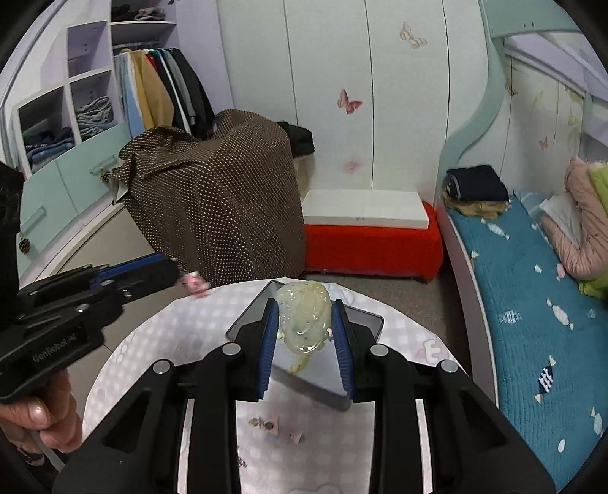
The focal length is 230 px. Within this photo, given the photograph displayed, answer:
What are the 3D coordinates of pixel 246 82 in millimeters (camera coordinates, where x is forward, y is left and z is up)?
(1001, 307, 882)

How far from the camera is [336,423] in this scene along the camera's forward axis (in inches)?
7.71

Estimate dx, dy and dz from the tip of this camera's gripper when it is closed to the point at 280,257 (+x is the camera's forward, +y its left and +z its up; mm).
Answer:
(780, 93, -3)

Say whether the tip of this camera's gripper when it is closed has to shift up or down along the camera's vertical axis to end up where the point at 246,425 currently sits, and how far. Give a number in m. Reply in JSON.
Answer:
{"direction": "down", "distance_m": 0.163}

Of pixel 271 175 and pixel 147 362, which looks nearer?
pixel 147 362

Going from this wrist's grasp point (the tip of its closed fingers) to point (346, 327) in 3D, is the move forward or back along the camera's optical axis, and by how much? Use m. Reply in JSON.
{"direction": "back", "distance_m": 0.035}

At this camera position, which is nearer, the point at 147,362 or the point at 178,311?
the point at 147,362

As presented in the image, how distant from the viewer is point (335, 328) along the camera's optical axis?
0.340 ft

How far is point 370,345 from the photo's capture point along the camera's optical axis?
83 mm

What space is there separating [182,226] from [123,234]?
275 mm

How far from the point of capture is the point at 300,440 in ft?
0.603

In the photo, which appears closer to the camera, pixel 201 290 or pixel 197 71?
pixel 201 290

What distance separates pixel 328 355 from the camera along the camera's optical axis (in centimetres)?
19.8

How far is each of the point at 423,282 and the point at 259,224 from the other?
940 millimetres

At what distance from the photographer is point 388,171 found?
3.846 feet

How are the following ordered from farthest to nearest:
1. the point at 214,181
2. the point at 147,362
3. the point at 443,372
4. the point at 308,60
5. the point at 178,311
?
the point at 308,60, the point at 214,181, the point at 178,311, the point at 147,362, the point at 443,372

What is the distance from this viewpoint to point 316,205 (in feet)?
3.893

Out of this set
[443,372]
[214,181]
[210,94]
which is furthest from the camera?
[210,94]

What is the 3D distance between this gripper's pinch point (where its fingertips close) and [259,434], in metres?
0.185

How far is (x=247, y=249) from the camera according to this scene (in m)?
0.675

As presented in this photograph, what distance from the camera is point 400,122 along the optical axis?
0.987 m

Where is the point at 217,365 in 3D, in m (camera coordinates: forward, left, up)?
(0.068, 0.029, -0.039)

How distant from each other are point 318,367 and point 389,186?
4.004ft

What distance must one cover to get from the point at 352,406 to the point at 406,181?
122.0 cm

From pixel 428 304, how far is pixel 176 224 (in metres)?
1.181

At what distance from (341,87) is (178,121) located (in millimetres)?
797

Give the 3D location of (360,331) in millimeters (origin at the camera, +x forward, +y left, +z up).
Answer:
(92, -23, -35)
